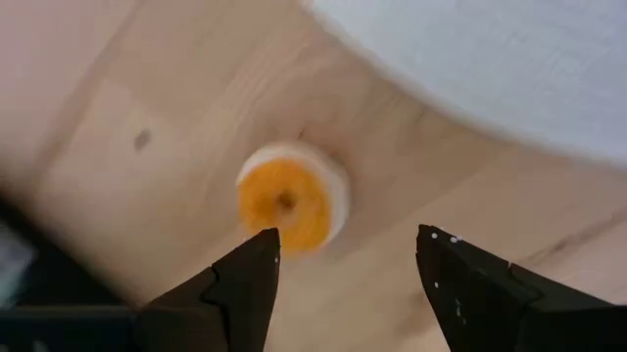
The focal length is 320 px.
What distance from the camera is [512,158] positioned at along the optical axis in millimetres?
127

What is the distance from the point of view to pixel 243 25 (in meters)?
0.13

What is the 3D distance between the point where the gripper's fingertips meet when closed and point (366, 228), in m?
0.05

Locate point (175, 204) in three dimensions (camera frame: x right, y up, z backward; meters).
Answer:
(-0.081, -0.015, -0.184)

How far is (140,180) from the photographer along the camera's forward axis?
18.3cm

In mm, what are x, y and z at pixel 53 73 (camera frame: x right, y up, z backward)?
(-138, 56, -165)

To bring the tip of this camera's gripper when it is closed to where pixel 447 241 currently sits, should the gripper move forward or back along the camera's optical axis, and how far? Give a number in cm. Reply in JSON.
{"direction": "back", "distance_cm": 2.0}

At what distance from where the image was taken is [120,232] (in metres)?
0.21

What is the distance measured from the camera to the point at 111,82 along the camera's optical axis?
0.16m

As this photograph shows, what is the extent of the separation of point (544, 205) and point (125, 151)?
209 mm

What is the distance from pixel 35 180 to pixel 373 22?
23.0cm

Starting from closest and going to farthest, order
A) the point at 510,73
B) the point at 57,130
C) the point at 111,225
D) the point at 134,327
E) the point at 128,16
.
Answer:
the point at 134,327, the point at 510,73, the point at 128,16, the point at 57,130, the point at 111,225

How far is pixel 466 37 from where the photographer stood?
4.44 inches

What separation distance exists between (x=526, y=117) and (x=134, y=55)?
0.17 meters

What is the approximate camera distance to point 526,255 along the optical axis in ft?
0.47

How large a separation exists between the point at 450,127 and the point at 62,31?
0.19 meters

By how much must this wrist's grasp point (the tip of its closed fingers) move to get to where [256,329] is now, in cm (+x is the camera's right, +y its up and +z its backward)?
(-2.5, -1.9, 3.0)

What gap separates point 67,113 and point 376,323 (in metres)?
0.21

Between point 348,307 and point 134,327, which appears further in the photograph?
point 348,307

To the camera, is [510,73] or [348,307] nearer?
[510,73]

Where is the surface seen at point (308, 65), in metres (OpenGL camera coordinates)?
(-0.003, 0.047, -0.132)

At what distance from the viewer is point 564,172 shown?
0.12 meters

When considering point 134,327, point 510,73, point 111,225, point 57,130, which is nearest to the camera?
point 134,327

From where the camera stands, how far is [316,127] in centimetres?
14.2

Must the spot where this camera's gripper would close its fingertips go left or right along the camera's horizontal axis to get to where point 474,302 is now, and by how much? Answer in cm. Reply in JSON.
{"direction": "right", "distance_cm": 2.6}

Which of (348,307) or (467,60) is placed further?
(348,307)

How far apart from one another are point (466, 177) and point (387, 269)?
6.3cm
